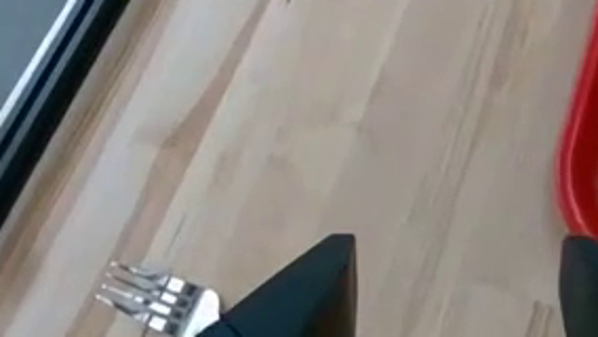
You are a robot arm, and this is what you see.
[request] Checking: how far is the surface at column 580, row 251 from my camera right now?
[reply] It's roughly 9.5 centimeters from the lens.
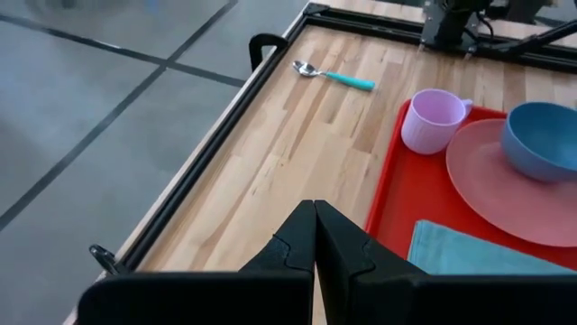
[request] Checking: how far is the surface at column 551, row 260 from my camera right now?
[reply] It's roughly 41.7 centimeters from the lens.
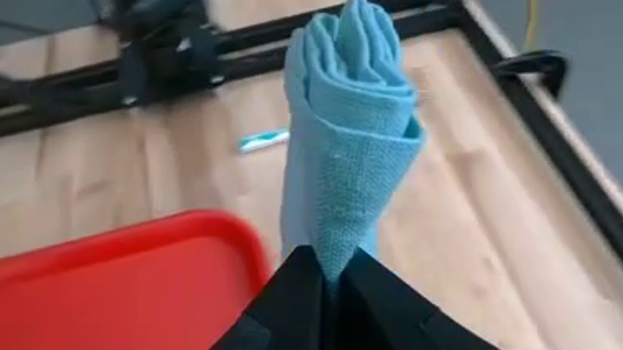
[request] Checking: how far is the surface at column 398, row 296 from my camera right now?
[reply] It's roughly 8.0 centimeters from the lens.
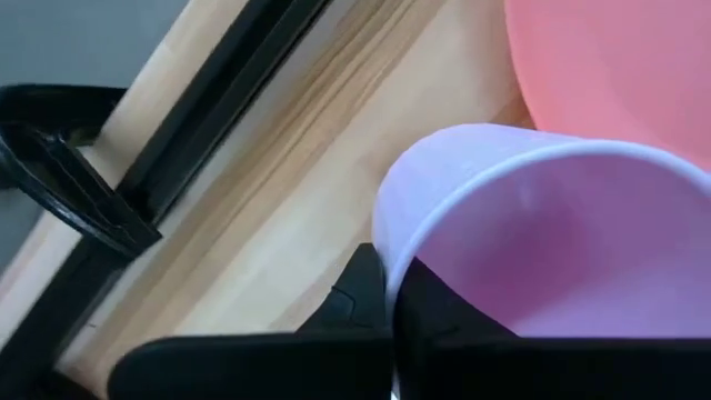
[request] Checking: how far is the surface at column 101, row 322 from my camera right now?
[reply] It's roughly 18.5 centimeters from the lens.
